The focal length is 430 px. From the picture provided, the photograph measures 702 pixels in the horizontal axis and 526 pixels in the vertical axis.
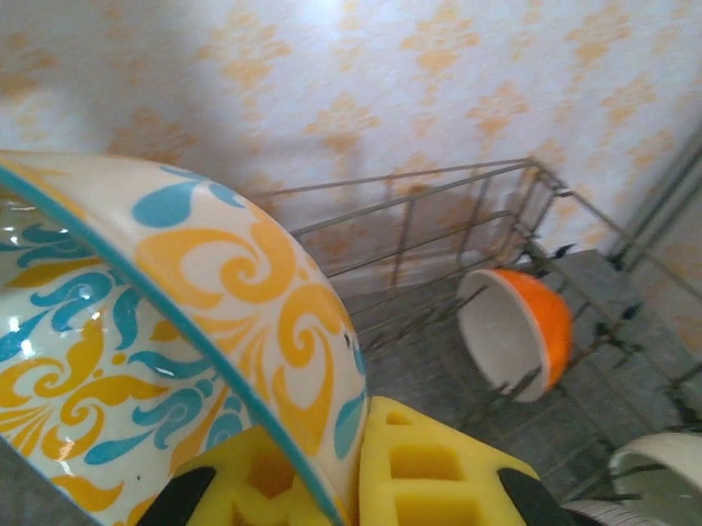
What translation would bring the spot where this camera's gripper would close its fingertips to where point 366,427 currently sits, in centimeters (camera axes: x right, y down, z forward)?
(0.2, -0.5, -1.8)

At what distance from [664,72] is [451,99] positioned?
0.219 m

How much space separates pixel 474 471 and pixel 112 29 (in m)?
0.300

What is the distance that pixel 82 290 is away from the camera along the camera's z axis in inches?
4.88

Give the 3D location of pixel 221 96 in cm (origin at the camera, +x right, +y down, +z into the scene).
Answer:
(-9.4, -11.4, 30.0)

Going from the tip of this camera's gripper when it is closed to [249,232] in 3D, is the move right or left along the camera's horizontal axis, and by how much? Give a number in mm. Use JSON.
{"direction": "left", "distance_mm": 17}

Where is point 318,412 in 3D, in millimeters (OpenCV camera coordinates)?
(-5, 22, 61)

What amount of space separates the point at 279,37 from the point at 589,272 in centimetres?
48.3

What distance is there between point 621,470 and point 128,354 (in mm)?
365

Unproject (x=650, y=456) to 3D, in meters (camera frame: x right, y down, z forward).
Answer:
(0.197, 0.132, 0.283)

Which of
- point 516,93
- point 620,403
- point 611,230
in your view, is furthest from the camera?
point 611,230

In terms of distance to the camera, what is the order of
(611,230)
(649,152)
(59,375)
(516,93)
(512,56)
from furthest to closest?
(611,230) → (649,152) → (516,93) → (512,56) → (59,375)

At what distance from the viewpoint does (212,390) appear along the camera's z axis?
136mm

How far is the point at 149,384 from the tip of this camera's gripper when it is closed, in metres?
0.077

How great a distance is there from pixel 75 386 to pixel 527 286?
0.306 metres

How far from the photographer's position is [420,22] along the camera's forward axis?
0.990 feet

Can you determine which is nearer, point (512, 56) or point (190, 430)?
point (190, 430)

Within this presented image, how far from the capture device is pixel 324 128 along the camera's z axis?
34.1 centimetres

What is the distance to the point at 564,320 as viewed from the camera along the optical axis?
34.0 centimetres

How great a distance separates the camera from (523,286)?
33.6 cm

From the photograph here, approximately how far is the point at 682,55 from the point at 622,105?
60 mm

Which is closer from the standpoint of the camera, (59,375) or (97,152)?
(59,375)

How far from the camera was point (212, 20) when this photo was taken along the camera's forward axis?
264 mm

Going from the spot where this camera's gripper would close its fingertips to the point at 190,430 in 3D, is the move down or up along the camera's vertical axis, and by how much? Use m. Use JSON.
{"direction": "down", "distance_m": 0.018}

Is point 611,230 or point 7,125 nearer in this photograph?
point 7,125

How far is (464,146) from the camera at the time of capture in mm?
397

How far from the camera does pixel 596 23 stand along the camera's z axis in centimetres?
34.1
